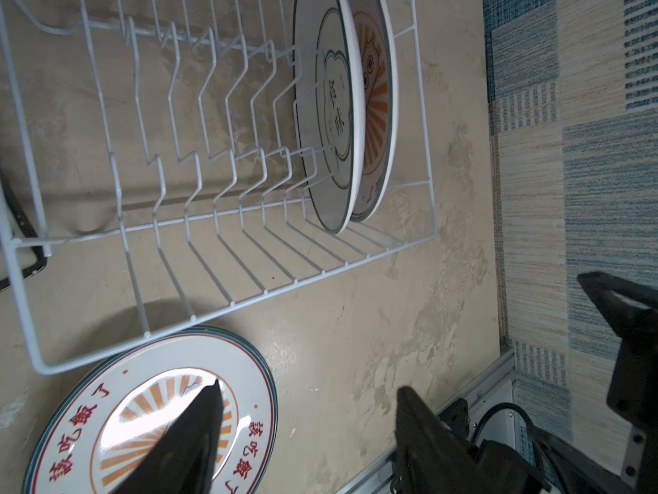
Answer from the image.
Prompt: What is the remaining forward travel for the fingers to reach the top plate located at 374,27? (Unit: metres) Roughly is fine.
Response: 0.16 metres

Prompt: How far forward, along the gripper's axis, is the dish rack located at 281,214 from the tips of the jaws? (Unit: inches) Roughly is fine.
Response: 10 inches

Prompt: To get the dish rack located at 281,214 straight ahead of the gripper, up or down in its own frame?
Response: Down

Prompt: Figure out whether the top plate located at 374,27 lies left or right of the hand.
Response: Right

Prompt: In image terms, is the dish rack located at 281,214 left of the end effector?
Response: Yes

